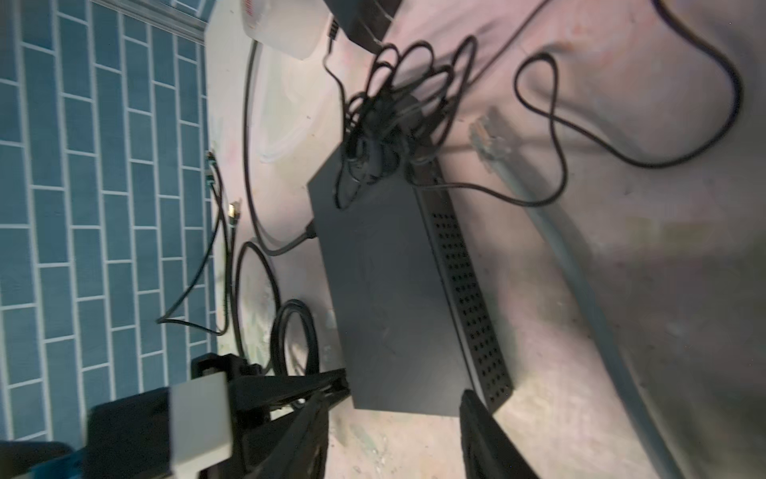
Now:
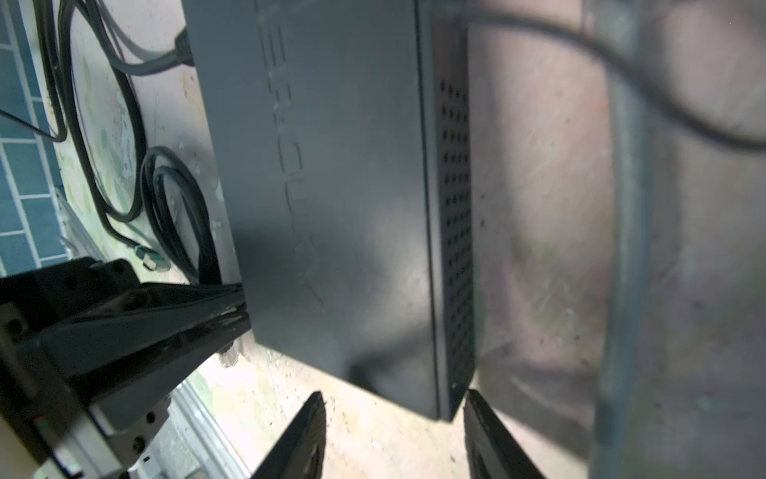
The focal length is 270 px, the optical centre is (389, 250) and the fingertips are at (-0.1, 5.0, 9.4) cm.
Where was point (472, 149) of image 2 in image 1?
[464, 234]
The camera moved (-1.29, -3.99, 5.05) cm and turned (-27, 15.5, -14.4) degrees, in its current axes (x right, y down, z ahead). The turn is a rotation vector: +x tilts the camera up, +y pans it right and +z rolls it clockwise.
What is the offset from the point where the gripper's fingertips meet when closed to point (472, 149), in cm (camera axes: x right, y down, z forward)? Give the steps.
In image 1: (464, 234)
Lens distortion: small
Without the rotation = (464, 234) rotated by (27, -15.5, 14.4) degrees = (412, 109)
Disparity in x = 412 − 472 = -60 px
Pixels from centre = 412 − 389 = 23 px
Depth = (focal length × move right − pixels from centre × move ahead) ÷ disparity = (270 × (-1.29) − 23 × 5.05) ÷ (-60) = (-348.3 − 116.15) ÷ (-60) = -464.45 ÷ (-60) = 7.7 cm
Right of the camera ≈ 2.4 cm
Down from the camera ≈ -2.7 cm
From the fingertips = (right, down, depth) − fingertips = (2.4, -2.7, 7.7) − (-0.1, 5.0, 9.4) = (2.5, -7.7, -1.7) cm
Between the fingers? no
